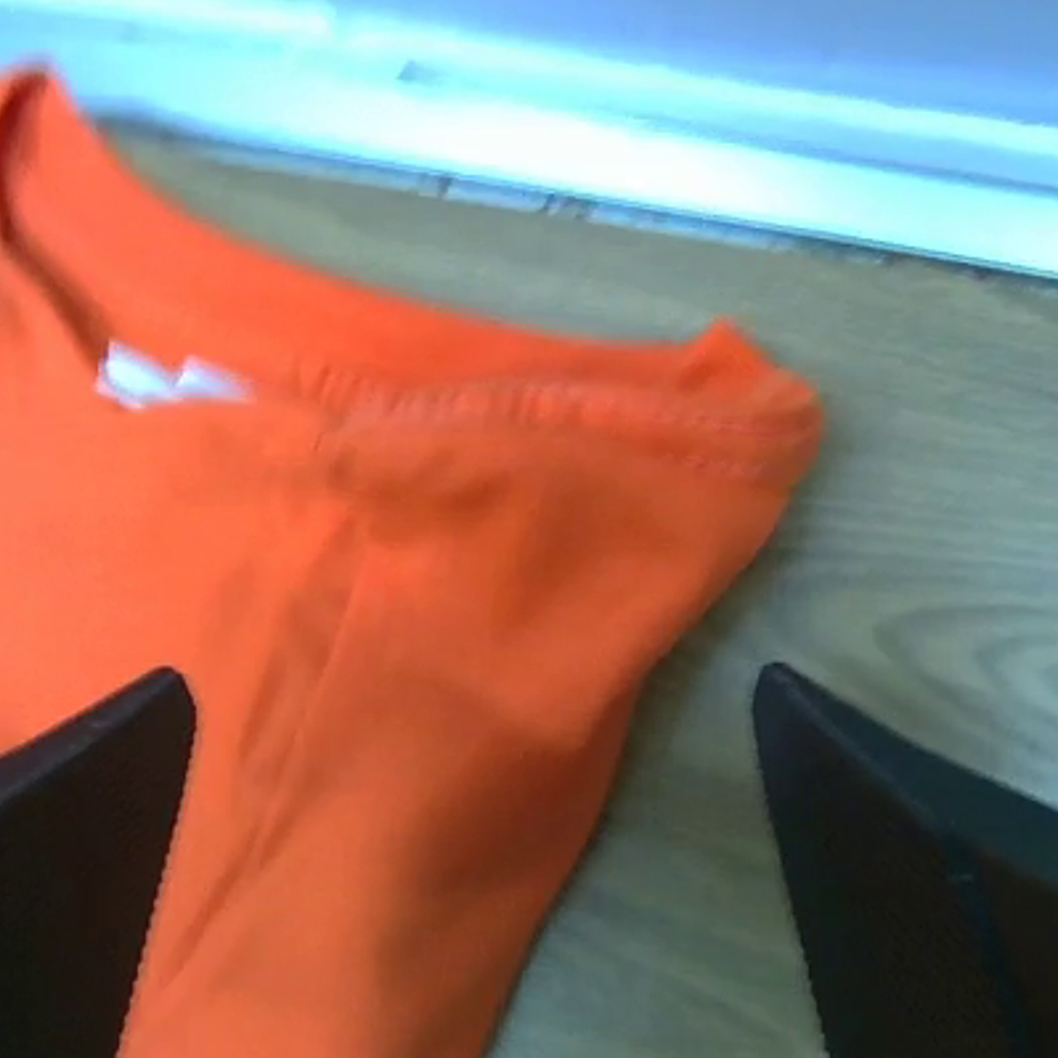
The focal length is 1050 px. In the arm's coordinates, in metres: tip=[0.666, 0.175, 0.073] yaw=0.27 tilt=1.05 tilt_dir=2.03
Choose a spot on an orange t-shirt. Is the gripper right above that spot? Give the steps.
Orange t-shirt: at (414, 558)
Going straight down, the gripper lands at: (524, 691)
Offset right in the picture ~ -0.021 m
Offset up in the picture ~ 0.023 m
Picture right, in the arm's axes = (cos(yaw), sin(yaw)) = (cos(0.27), sin(0.27)) = (0.964, 0.267)
Picture up, in the arm's axes = (-sin(yaw), cos(yaw)) = (-0.267, 0.964)
Move = offset right * picture right + offset up * picture up = -0.021 * (0.964, 0.267) + 0.023 * (-0.267, 0.964) = (-0.026, 0.017) m
New position = tip + move = (0.666, 0.175) + (-0.026, 0.017) = (0.640, 0.192) m
Distance to move = sqrt((-0.026)**2 + 0.017**2) = 0.031 m
Lined up (within 0.02 m)? 0.031 >= 0.02, so no
